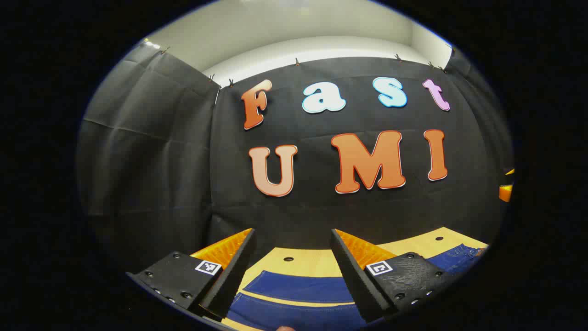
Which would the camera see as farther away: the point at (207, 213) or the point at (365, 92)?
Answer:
point at (207, 213)
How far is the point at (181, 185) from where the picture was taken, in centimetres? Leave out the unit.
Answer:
70.5
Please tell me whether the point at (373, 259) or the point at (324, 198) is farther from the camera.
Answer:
point at (324, 198)
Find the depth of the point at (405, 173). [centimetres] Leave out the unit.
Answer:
55.1
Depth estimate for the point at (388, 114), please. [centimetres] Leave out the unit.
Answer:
55.6
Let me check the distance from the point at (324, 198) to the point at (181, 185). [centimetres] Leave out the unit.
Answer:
85.0
